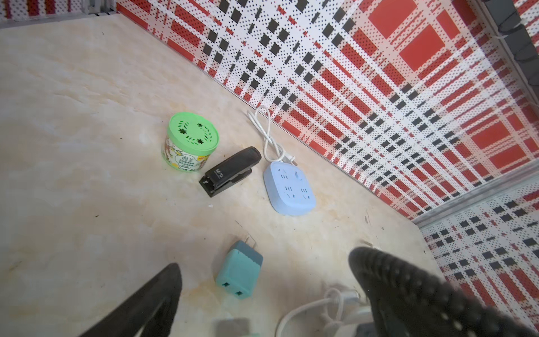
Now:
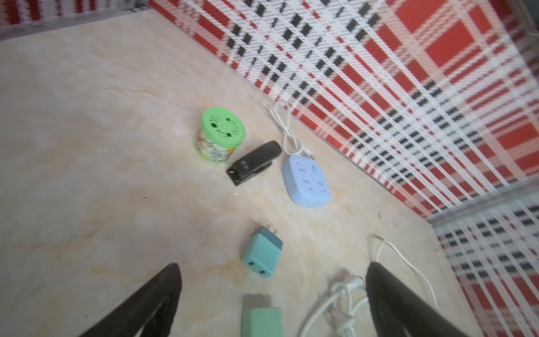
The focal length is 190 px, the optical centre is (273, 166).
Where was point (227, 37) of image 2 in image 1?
[203, 43]
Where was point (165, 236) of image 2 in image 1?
[120, 261]
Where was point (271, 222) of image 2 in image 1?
[250, 235]
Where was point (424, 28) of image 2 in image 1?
[397, 33]
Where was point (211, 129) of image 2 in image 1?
[179, 136]
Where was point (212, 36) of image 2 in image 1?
[187, 42]
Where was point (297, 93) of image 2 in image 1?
[278, 100]
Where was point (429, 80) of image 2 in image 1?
[405, 83]
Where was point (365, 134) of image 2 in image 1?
[347, 138]
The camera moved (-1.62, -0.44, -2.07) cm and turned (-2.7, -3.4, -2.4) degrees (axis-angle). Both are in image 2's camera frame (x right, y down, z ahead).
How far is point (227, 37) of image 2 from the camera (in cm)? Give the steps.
Same point in image 1: (203, 43)
Lens distortion: small, but non-square pixels can throw off triangulation
Estimated depth ≈ 49.4 cm
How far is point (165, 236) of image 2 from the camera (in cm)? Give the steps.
Same point in image 1: (120, 261)
Lens distortion: small, but non-square pixels can throw off triangulation
Estimated depth ≈ 21.3 cm
